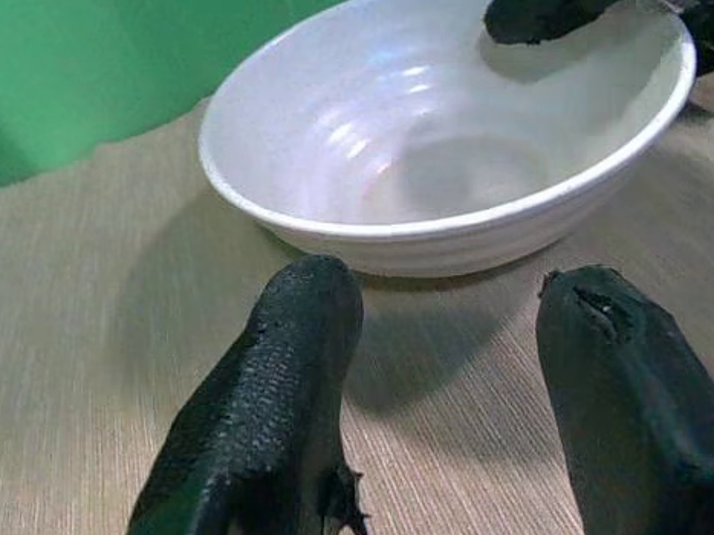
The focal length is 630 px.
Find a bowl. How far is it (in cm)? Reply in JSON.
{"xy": [422, 159], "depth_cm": 27.6}
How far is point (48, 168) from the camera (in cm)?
35.8
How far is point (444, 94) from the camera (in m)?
0.279
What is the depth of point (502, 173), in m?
0.256
